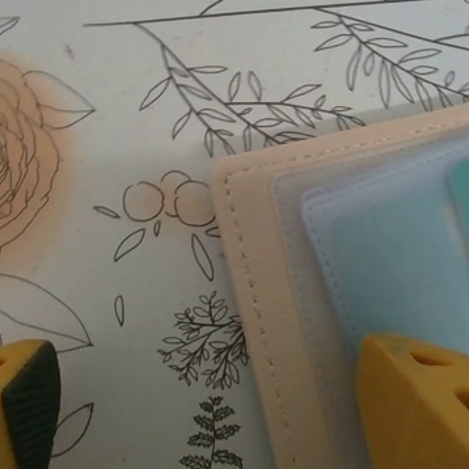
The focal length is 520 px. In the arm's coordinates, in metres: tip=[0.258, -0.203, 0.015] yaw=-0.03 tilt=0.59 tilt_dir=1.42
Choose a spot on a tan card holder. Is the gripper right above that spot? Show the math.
Tan card holder: pixel (301, 372)
Where the gripper would land: (203, 352)
Error right in the picture ≈ 0.019 m
Error up in the picture ≈ -0.004 m
Picture right, in the arm's axes = (cos(yaw), sin(yaw)) = (cos(-0.03), sin(-0.03)) = (1.000, -0.030)
Picture up, in the arm's axes = (-sin(yaw), cos(yaw)) = (0.030, 1.000)
Move = error right · picture right + error up · picture up = 0.019 · (1.000, -0.030) + (-0.004) · (0.030, 1.000) = (0.019, -0.005) m
New position = tip + move = (0.258, -0.203) + (0.019, -0.005) = (0.277, -0.208) m
Distance to move = √(0.019² + (-0.005)²) = 0.01965 m
Lined up (within 0.02 m)? 0.01965 < 0.02, so yes
